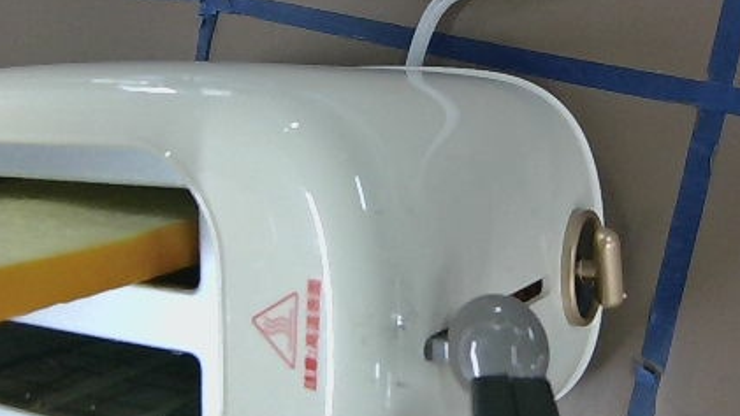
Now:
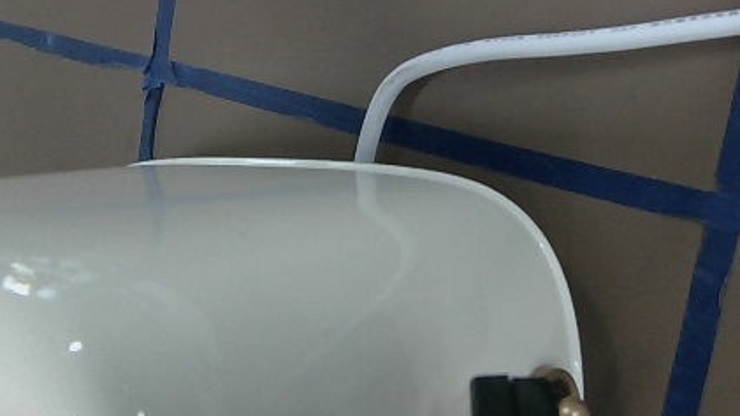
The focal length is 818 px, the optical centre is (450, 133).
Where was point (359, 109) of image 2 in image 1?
[406, 27]
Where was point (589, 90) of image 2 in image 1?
[606, 5]
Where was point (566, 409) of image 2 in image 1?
[602, 237]
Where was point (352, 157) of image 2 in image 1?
[403, 62]
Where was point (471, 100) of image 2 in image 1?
[506, 17]
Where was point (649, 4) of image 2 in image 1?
out of view
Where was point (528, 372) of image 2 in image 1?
[571, 208]
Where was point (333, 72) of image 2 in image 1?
out of view
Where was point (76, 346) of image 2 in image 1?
[299, 128]
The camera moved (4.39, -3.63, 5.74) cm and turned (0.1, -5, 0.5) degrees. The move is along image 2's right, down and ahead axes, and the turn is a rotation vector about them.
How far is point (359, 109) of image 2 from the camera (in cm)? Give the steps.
Same point in image 1: (406, 27)
Lens distortion: small
Corrected for the turn = (406, 27) rotated by (-0.1, 5, -0.5) degrees = (477, 29)
Shift in x = 477 - 359 = 118 px
Pixels from centre = 477 - 450 = 27 px
Depth = (focal length * move right - pixels from centre * move ahead) / shift = (818 * 4.39 - 27 * 5.74) / 118 = (3591.02 - 154.98) / 118 = 3436.04 / 118 = 29.1 cm
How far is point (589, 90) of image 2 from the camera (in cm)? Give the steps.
Same point in image 1: (606, 5)
Lens distortion: small
Corrected for the turn = (606, 5) rotated by (-0.1, 5, -0.5) degrees = (680, 2)
Shift in x = 680 - 589 = 91 px
Pixels from centre = 680 - 450 = 230 px
Depth = (focal length * move right - pixels from centre * move ahead) / shift = (818 * 4.39 - 230 * 5.74) / 91 = (3591.02 - 1320.2) / 91 = 2270.82 / 91 = 25.0 cm
